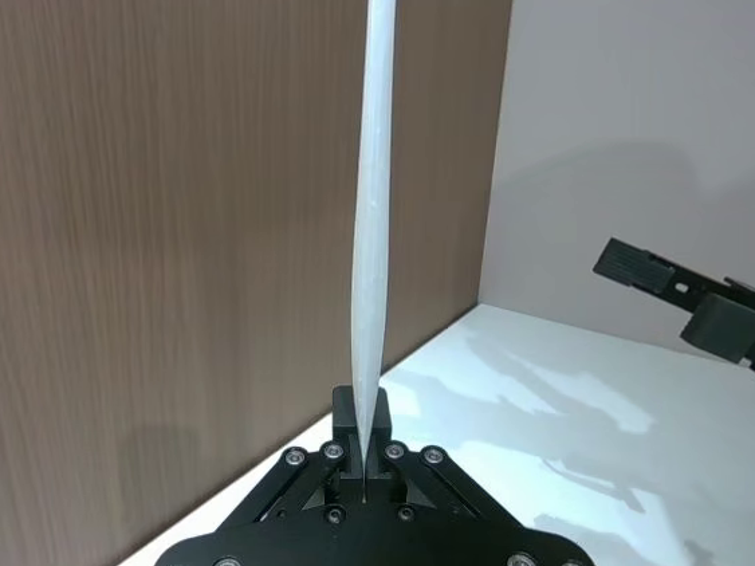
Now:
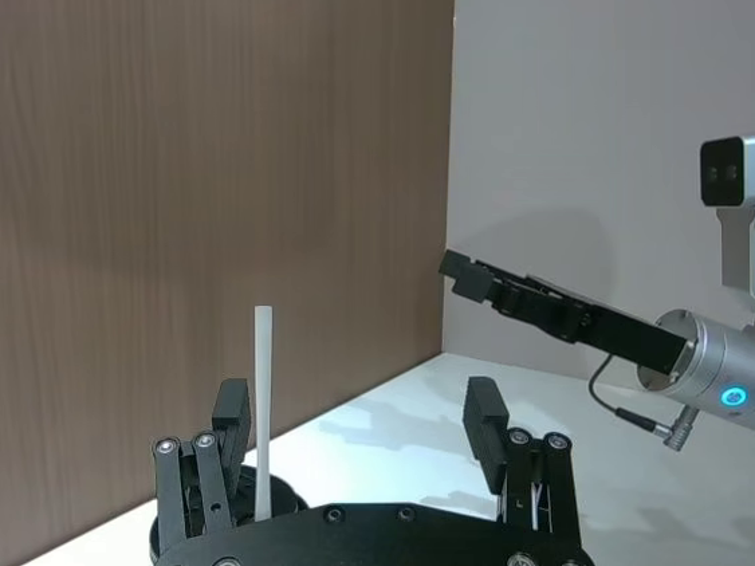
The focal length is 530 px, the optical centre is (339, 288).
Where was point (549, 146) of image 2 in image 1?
[637, 62]
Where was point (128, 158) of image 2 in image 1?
[111, 73]
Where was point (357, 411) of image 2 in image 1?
[400, 388]
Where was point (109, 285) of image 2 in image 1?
[94, 268]
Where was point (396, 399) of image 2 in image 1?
[440, 369]
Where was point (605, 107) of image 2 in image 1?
[722, 10]
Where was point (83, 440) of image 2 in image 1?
[71, 482]
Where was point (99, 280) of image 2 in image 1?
[79, 264]
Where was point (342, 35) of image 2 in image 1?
out of view
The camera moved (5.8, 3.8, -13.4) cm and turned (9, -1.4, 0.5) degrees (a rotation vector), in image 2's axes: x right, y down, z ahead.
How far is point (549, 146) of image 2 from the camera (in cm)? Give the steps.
In image 1: (637, 62)
Lens distortion: small
With the camera's turn undone = (637, 62) rotated by (-9, 1.4, -0.5) degrees = (636, 150)
Disparity in x = 636 - 549 = 87 px
Pixels from centre = 636 - 339 = 297 px
Depth = (focal length * move right - pixels from centre * move ahead) / disparity = (530 * 5.8 - 297 * (-13.4)) / 87 = (3074 - (-3979.8)) / 87 = 7053.8 / 87 = 81.1 cm
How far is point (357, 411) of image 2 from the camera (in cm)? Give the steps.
In image 1: (400, 388)
Lens distortion: small
With the camera's turn undone = (400, 388) rotated by (-9, 1.4, -0.5) degrees = (417, 477)
Disparity in y = 477 - 411 = 66 px
Pixels from centre = 477 - 288 = 189 px
Depth = (focal length * move down - pixels from centre * move ahead) / disparity = (530 * 3.8 - 189 * (-13.4)) / 66 = (2014 - (-2532.6)) / 66 = 4546.6 / 66 = 68.9 cm
